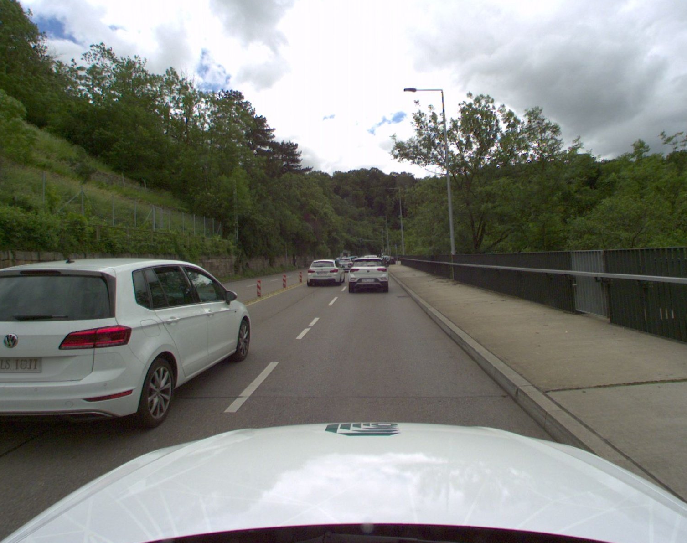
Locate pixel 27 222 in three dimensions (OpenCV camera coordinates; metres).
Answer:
(-10.60, -1.63, 15.08)

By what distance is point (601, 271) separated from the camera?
7.98 m

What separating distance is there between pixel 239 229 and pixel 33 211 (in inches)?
964

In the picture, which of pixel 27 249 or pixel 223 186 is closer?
pixel 27 249

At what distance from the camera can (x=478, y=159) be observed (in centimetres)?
2397

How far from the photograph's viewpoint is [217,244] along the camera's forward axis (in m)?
33.9

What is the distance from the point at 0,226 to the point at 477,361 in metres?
14.4

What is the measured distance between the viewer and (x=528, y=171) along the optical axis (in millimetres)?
21542

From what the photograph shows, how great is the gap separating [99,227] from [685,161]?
84.2 ft

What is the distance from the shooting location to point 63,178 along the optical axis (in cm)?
2840

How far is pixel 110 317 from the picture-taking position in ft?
11.9

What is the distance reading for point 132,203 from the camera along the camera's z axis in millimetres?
28701

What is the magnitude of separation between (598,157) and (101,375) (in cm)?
2197

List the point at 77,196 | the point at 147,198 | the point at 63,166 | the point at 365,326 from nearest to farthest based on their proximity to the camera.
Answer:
1. the point at 365,326
2. the point at 77,196
3. the point at 63,166
4. the point at 147,198

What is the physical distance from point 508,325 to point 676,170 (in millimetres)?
16182

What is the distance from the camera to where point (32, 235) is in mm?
15288

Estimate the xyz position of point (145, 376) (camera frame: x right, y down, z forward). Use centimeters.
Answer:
(-173, 90, 393)

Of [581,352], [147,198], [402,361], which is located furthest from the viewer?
[147,198]

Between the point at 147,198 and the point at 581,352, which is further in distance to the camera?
the point at 147,198

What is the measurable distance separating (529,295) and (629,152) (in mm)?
14824

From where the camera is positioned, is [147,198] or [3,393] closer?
[3,393]

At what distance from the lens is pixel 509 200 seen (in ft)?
78.2

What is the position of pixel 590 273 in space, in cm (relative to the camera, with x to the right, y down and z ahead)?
(455, 4, 805)
